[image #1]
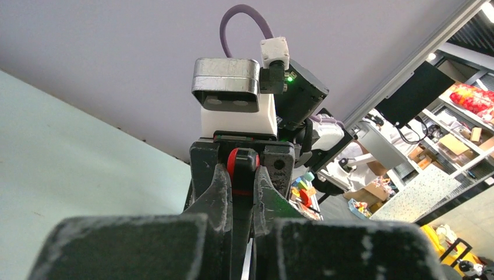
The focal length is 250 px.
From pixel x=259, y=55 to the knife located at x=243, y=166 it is 0.61 meters.
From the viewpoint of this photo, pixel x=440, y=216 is 3.93 meters away.
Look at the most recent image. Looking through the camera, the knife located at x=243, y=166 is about 0.13 meters away.
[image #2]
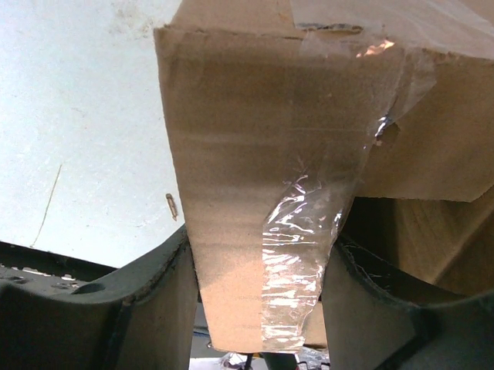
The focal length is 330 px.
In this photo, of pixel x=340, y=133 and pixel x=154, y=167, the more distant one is pixel x=154, y=167.
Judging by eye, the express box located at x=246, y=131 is 0.08 meters from the camera.
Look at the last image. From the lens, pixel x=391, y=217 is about 0.15 meters away.
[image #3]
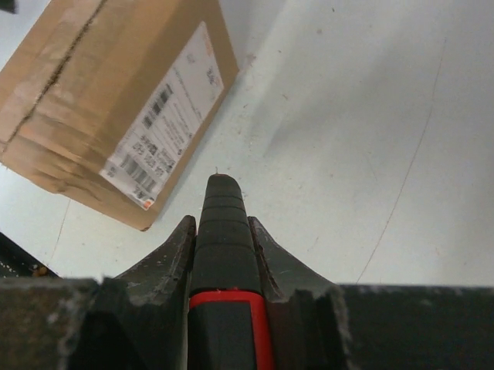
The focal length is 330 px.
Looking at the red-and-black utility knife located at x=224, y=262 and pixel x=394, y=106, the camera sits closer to the red-and-black utility knife located at x=224, y=262.
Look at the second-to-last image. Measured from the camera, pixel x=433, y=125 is 0.08 meters away.
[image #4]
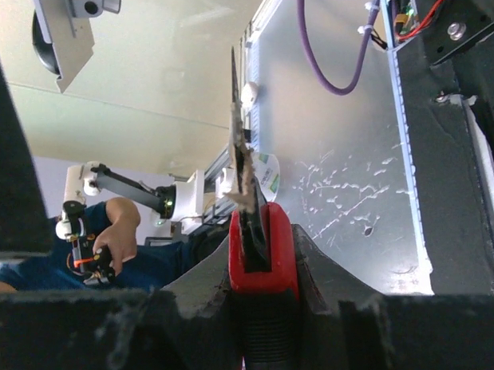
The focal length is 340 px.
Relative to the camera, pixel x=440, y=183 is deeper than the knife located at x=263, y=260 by 0.19 meters.
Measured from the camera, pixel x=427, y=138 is 0.30 meters away.
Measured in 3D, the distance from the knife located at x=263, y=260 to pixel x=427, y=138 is 0.27 meters.
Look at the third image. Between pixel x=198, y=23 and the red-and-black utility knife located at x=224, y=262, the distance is 0.19 meters.
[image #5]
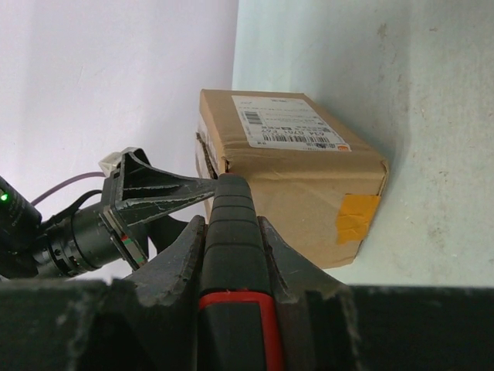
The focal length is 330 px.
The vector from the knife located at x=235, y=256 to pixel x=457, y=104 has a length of 0.18 meters.
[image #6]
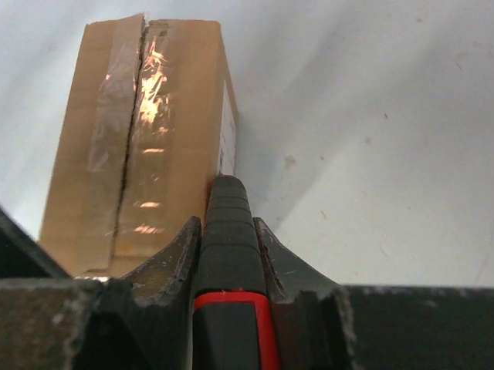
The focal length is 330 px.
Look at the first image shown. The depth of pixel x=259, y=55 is 0.69 meters.
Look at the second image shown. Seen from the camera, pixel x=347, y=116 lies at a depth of 0.07 meters.
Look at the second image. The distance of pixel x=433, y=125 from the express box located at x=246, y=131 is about 0.05 meters.
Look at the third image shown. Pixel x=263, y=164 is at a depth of 0.29 meters.
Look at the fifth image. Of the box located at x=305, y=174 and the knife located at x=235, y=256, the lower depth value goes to the knife.
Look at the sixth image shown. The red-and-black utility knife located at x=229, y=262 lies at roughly 0.09 meters from the camera.
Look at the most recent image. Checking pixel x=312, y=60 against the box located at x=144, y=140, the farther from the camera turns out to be pixel x=312, y=60.
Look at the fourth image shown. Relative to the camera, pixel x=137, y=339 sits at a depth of 0.04 meters.
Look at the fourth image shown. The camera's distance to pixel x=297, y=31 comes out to 0.58 meters.
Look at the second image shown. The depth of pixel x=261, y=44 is 0.06 meters.
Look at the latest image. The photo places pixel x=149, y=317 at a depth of 0.05 meters.
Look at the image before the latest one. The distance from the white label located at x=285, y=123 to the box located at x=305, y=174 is 0.07 meters.
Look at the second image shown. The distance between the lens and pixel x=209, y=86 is 0.07 meters.
